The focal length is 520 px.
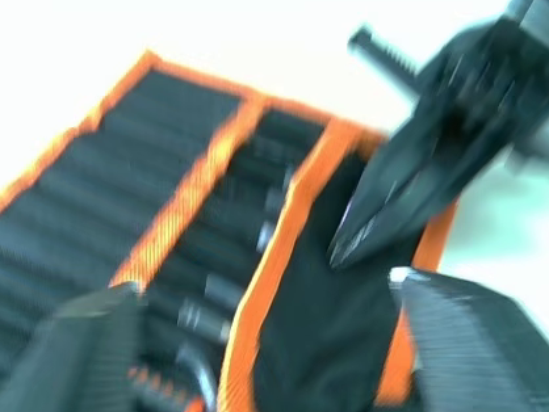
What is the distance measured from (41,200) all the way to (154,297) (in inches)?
2.63

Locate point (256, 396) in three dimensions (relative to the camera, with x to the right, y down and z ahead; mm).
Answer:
(-6, 60, 160)

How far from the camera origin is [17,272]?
179 mm

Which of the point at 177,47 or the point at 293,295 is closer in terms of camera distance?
the point at 293,295

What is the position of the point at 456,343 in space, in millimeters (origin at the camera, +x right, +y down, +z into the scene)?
(27, 20, 77)

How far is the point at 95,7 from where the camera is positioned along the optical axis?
30.9 centimetres

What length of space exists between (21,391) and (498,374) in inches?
2.35

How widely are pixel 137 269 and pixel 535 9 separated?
0.174 metres

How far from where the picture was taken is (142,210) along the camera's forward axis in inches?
8.09

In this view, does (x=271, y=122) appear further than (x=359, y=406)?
Yes

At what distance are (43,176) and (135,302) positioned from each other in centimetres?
14.3

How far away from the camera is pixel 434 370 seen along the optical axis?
3.27 inches

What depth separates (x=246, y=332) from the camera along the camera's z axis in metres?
0.174

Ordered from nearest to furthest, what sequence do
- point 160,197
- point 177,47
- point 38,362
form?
point 38,362, point 160,197, point 177,47

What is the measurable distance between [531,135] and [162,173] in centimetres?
14.1

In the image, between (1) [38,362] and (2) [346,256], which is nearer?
(1) [38,362]

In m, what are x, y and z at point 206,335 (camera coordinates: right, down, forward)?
(-0.023, 0.044, 0.172)

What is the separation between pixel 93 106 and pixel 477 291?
0.208m

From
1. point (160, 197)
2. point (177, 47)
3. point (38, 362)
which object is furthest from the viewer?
point (177, 47)

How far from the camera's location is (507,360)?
67 millimetres

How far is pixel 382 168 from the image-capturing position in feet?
0.651

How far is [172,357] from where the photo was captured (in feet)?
0.543

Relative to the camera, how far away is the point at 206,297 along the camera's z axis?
0.596ft
